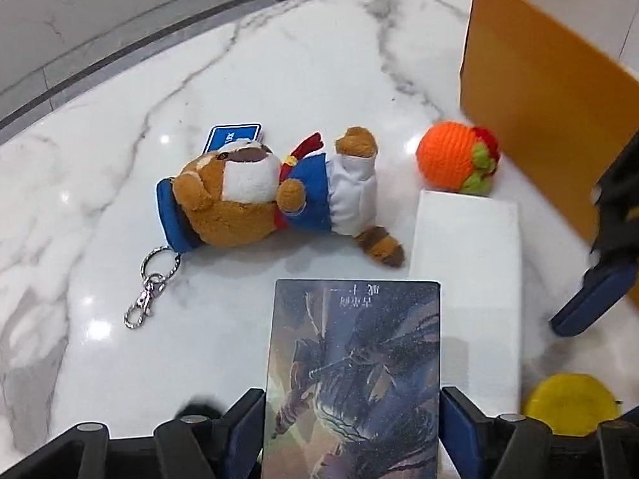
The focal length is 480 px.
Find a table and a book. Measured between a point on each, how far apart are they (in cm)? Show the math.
Table: at (34, 266), depth: about 27.6 cm
Book: at (354, 400), depth: about 12.5 cm
Difference in the image plane: about 22.1 cm
Depth difference = 27.6 - 12.5 = 15.1 cm
Distance = sqrt(difference in the image plane^2 + depth difference^2) = sqrt(22.1^2 + 15.1^2) = 26.8 cm
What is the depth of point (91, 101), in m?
0.367
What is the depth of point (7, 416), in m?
0.221
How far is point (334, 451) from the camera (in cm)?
12.1
